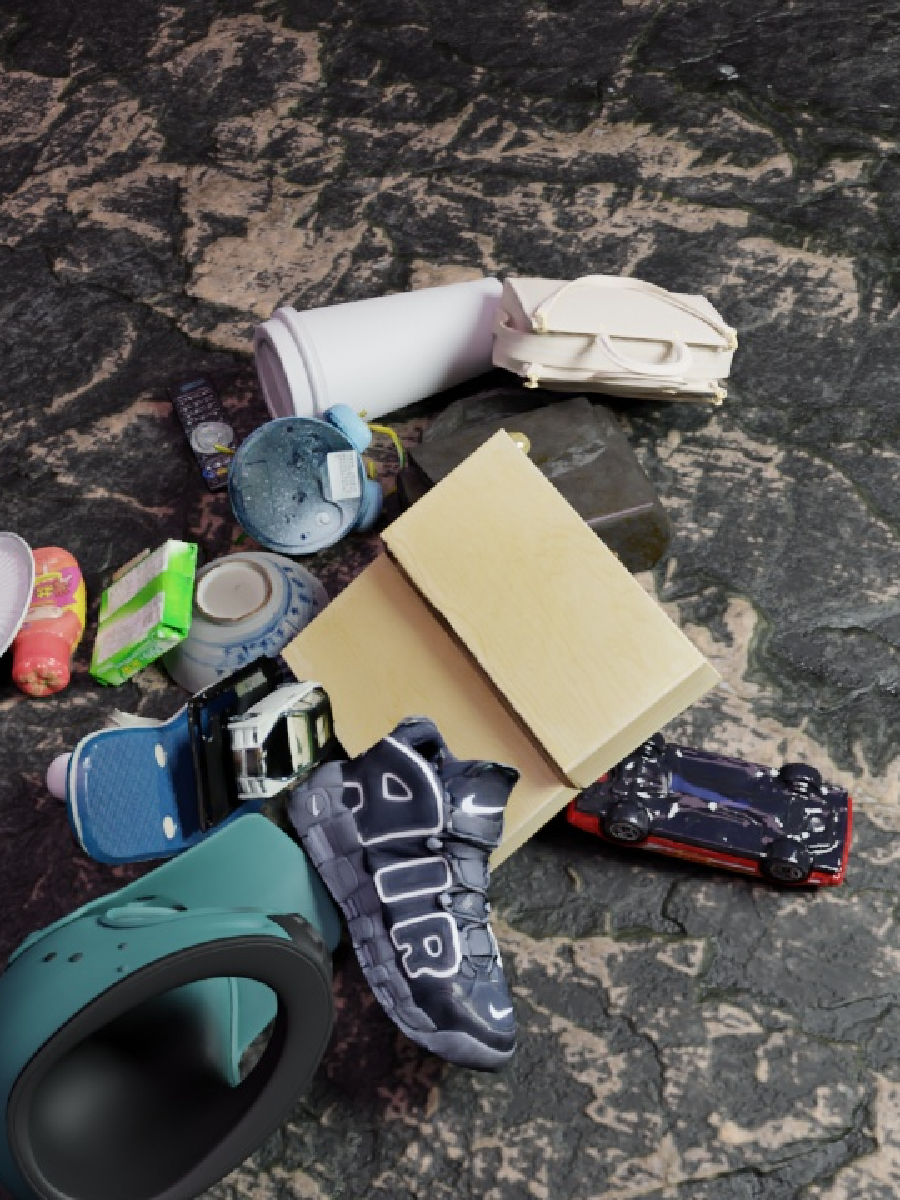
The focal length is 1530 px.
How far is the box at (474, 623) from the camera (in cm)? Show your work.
Opposite edges: (385, 527), (603, 776)
Real size across the view ≈ 24.3 cm
Size in pixels = √((603 - 385)² + (776 - 527)²) = 331 px
Depth = focal length · real size / size in pixels = 1530 · 24.3 / 331 = 112.3 cm
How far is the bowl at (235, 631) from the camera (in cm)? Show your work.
Opposite edges: (162, 659), (322, 582)
Real size across the view ≈ 14.8 cm
Size in pixels = √((322 - 162)² + (659 - 582)²) = 178 px
Depth = focal length · real size / size in pixels = 1530 · 14.8 / 178 = 127.2 cm
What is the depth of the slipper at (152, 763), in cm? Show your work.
Opposite edges: (236, 685), (86, 854)
Real size across the view ≈ 16.0 cm
Size in pixels = √((236 - 86)² + (854 - 685)²) = 226 px
Depth = focal length · real size / size in pixels = 1530 · 16.0 / 226 = 108.3 cm
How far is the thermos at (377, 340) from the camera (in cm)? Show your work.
Opposite edges: (256, 372), (493, 337)
Real size across the view ≈ 21.8 cm
Size in pixels = √((493 - 256)² + (372 - 337)²) = 240 px
Depth = focal length · real size / size in pixels = 1530 · 21.8 / 240 = 139.0 cm
